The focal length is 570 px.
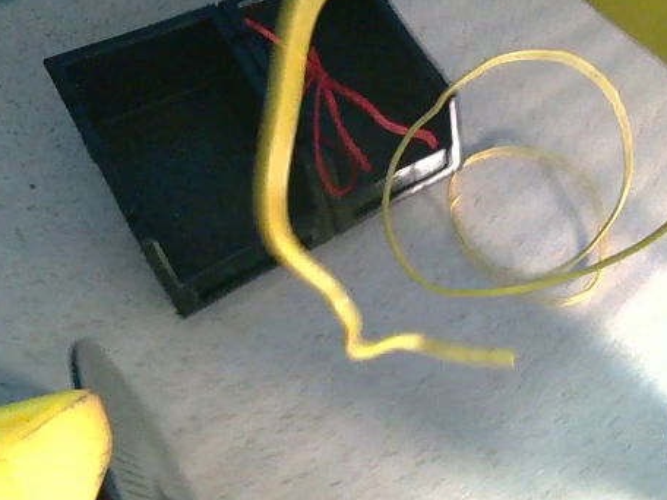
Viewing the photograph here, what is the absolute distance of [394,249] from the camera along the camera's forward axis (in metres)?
0.448

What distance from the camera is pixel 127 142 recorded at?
43.9cm

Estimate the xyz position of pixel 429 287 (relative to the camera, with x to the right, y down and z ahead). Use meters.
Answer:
(0.075, 0.029, 0.443)

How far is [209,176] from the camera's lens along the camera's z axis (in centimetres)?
44.1

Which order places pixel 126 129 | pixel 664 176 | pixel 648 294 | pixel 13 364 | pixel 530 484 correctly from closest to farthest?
pixel 13 364
pixel 530 484
pixel 126 129
pixel 648 294
pixel 664 176

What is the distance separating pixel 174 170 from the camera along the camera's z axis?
438 millimetres

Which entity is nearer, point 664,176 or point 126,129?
point 126,129

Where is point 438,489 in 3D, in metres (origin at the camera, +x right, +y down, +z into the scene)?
(0.073, 0.166, 0.400)

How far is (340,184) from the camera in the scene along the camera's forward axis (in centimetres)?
40.3

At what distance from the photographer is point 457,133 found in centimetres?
42.5

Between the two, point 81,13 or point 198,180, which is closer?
point 198,180

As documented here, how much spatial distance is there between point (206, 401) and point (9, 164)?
0.222m

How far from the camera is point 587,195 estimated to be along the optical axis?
19.40 inches

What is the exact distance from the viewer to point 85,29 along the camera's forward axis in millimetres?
465

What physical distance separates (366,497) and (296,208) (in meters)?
0.205

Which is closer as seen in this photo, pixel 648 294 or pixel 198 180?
pixel 198 180

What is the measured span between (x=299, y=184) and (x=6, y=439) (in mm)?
325

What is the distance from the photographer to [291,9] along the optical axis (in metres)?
0.424

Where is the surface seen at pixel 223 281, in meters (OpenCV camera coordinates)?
(-0.073, 0.020, 0.387)

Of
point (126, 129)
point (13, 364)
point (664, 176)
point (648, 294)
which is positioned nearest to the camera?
point (13, 364)

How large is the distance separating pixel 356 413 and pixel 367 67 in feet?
0.905

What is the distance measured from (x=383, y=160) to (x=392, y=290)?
0.328ft

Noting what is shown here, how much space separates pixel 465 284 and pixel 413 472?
14.5 cm
